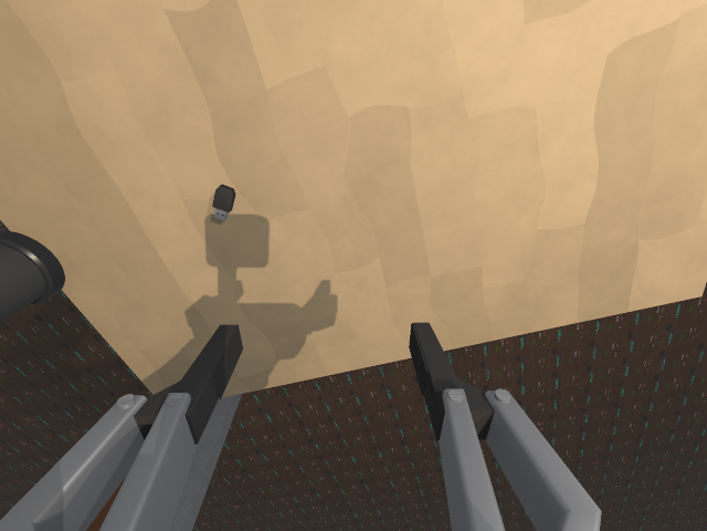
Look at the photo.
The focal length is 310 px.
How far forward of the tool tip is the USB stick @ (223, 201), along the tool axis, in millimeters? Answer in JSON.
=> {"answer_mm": 211}
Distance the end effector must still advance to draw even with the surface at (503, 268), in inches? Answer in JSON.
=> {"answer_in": 8.8}
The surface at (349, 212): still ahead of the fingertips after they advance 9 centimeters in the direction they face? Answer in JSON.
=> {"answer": true}
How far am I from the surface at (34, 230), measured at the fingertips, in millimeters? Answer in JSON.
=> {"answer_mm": 411}
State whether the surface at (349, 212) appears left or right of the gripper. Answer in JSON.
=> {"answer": "right"}
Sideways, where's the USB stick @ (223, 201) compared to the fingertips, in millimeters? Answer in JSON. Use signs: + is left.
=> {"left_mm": 120}
